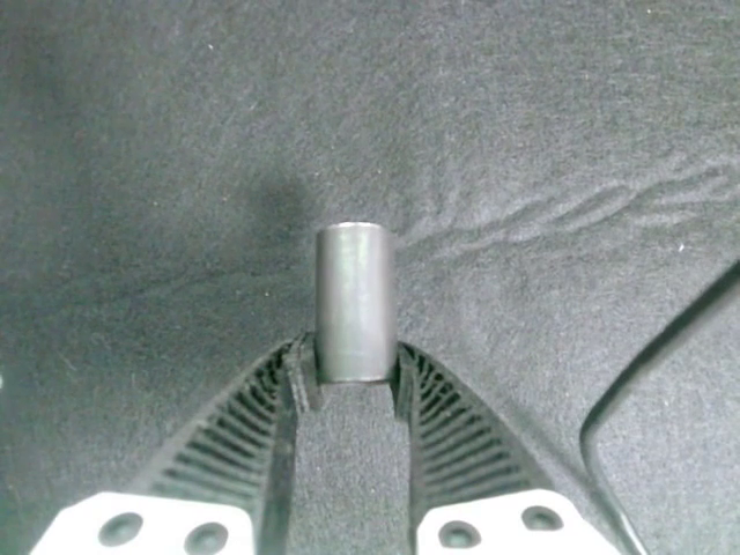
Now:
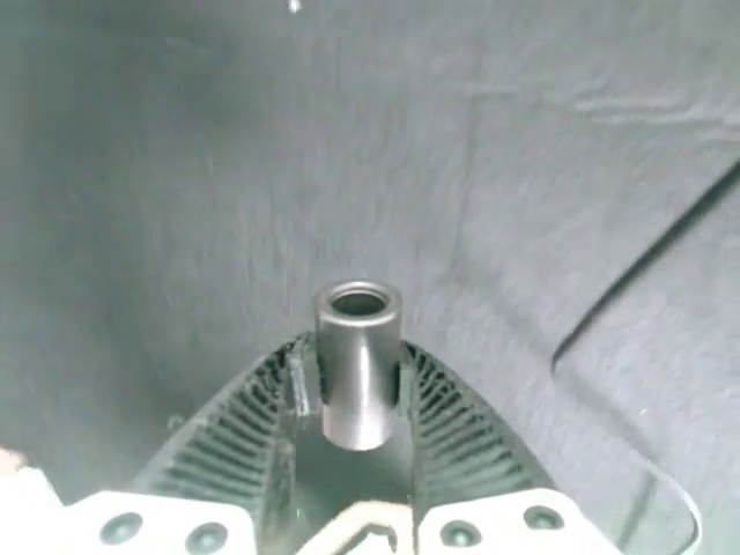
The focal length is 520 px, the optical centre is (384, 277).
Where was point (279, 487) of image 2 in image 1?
on the gripper
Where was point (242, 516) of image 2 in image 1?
on the gripper
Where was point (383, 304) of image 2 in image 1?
moved
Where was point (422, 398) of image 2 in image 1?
on the gripper
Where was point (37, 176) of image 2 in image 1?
out of view
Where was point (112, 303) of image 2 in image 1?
out of view
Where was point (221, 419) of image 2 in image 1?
on the gripper
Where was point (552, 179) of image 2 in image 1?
hidden
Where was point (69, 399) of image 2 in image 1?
out of view
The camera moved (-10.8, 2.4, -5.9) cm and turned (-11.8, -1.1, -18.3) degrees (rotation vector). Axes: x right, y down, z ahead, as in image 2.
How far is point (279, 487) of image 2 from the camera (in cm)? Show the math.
Match in image 1: it moves with the camera, so can't triangulate
Depth ~ 9.0 cm
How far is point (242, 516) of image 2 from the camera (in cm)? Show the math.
Match in image 1: it moves with the camera, so can't triangulate
Depth ~ 7.5 cm
